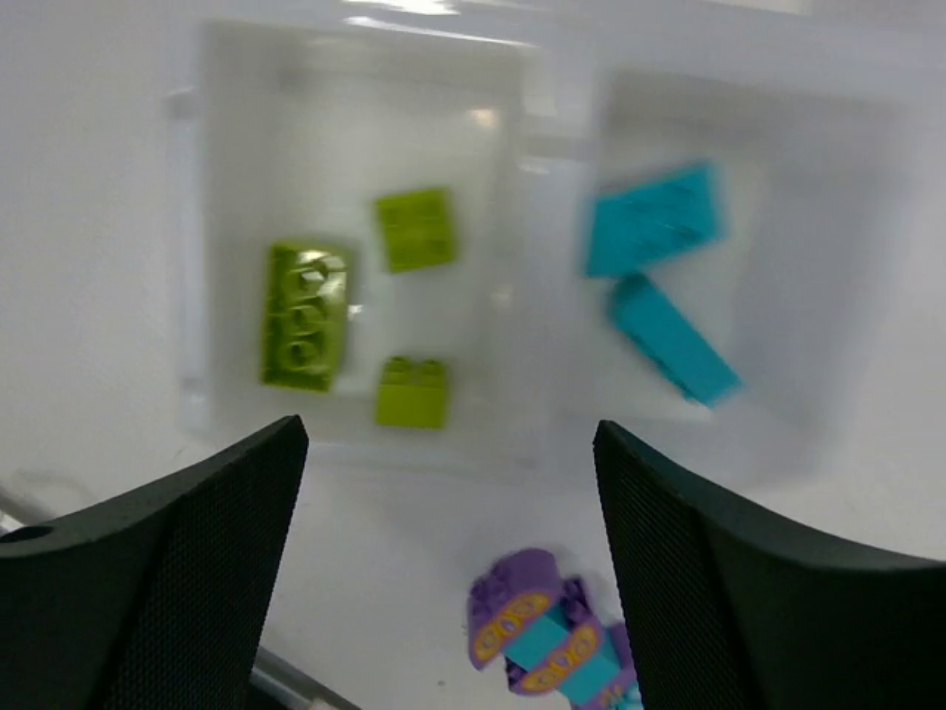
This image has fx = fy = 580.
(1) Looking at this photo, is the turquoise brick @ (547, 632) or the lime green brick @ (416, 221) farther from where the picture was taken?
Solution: turquoise brick
